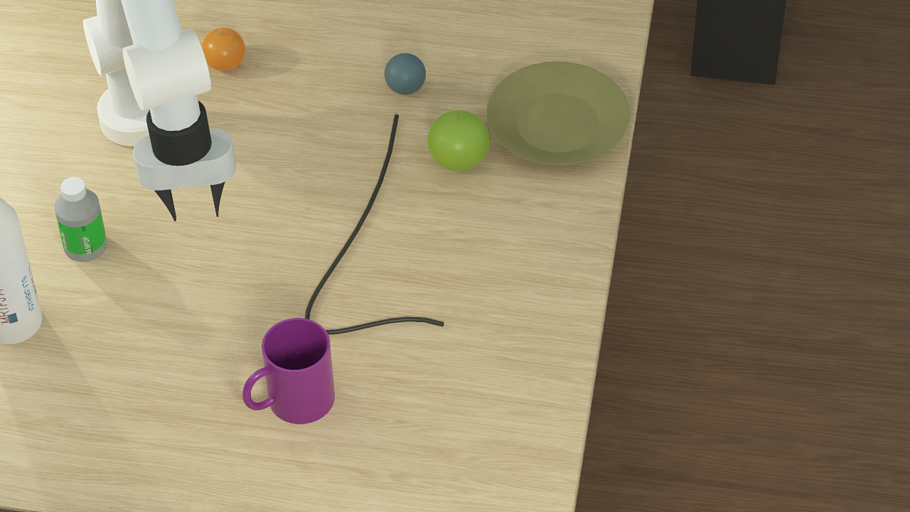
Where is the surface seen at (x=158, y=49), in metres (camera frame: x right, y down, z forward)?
(-0.338, -0.235, 2.563)

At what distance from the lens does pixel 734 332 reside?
3593 millimetres

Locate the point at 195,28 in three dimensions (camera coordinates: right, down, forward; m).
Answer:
(-0.365, -0.320, 3.159)

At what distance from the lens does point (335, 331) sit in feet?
9.182

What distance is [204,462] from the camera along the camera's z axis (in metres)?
2.681

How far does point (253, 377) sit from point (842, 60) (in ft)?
5.553

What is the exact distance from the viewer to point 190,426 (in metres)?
2.715

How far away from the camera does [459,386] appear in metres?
2.748

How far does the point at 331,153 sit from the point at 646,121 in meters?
1.026

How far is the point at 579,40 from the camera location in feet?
10.275

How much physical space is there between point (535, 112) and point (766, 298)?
0.764 m

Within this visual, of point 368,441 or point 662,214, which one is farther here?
point 662,214

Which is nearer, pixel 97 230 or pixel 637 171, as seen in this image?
pixel 97 230

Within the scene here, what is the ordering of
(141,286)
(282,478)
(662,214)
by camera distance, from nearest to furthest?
(282,478), (141,286), (662,214)

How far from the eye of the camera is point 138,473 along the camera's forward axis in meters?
2.672

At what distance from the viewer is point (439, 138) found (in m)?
2.929

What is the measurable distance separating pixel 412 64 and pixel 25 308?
0.630 metres
